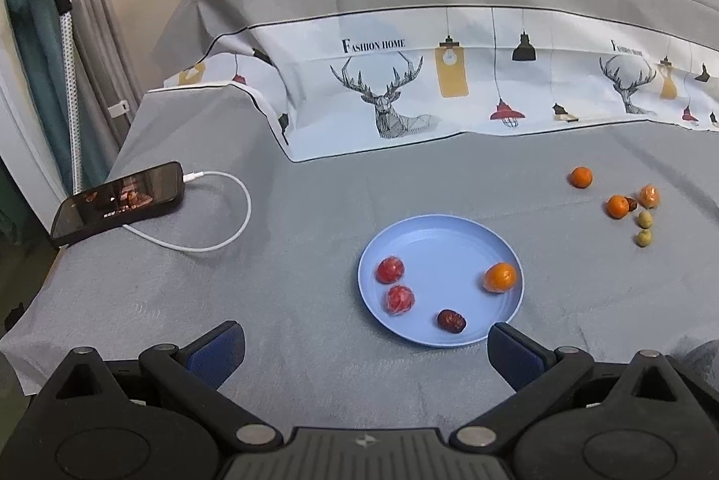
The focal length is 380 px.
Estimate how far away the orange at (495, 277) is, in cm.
45.6
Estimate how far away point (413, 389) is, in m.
0.36
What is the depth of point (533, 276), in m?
0.45
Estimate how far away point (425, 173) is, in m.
0.61
